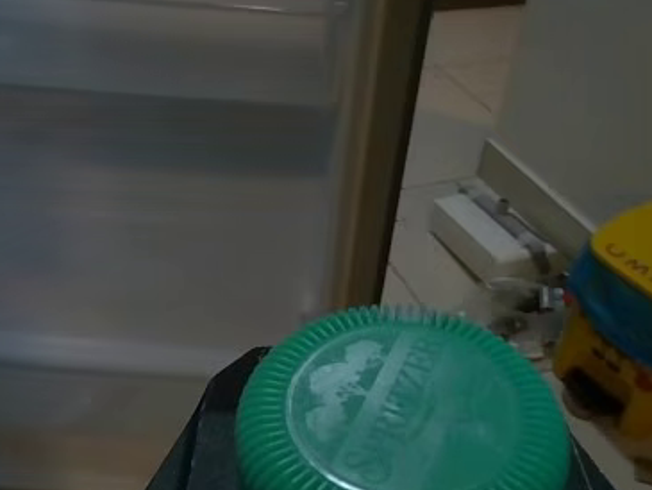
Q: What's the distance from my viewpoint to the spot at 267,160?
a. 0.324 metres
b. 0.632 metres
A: b
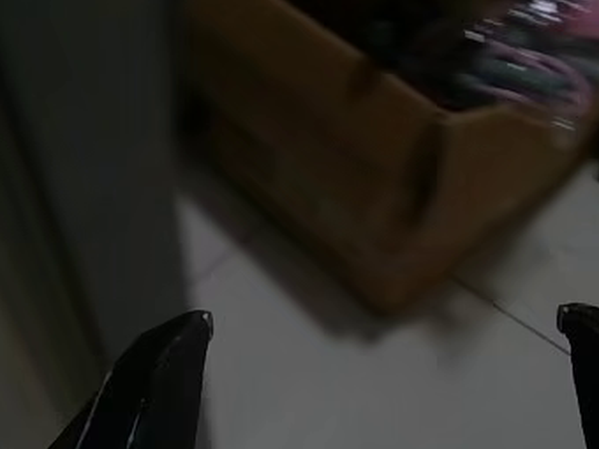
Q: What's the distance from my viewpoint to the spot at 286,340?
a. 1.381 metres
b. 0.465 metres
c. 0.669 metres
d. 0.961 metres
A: d
